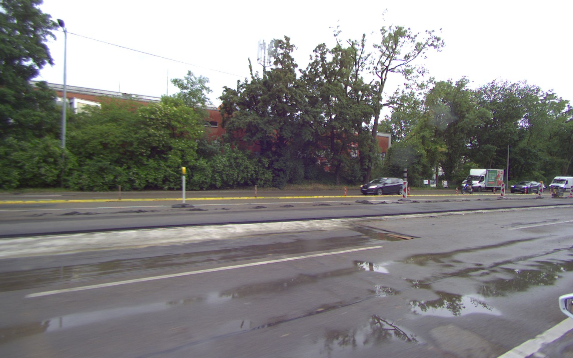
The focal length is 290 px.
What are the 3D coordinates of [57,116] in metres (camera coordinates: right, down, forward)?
(-15.83, -4.27, 20.10)

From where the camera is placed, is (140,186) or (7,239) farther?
(140,186)

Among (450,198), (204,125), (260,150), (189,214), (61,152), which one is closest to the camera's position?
(189,214)

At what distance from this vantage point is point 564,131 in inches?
2265

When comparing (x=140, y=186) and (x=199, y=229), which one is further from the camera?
(x=140, y=186)

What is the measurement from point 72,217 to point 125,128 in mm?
13359

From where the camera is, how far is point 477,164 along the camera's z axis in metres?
45.4

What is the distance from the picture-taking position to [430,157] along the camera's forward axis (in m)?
39.2

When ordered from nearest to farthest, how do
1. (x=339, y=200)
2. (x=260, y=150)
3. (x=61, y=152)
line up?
(x=339, y=200) → (x=61, y=152) → (x=260, y=150)

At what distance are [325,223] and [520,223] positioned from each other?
7158 mm

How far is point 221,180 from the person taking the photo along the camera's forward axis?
23.8 meters

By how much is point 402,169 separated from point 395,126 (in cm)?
3683

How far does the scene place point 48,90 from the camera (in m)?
19.0

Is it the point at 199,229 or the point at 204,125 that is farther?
the point at 204,125

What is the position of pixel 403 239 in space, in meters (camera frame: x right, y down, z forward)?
(2.82, 1.37, 7.24)

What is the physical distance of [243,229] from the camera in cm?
802

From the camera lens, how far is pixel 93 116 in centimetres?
2120

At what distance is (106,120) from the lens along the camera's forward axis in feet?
68.6

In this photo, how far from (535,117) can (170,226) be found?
56.7 meters

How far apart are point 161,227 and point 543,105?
6248 cm

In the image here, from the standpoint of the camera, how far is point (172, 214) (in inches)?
366

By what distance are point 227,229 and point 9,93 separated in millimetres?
18542

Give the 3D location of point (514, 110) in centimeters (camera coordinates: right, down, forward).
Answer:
(3241, -972, 4219)
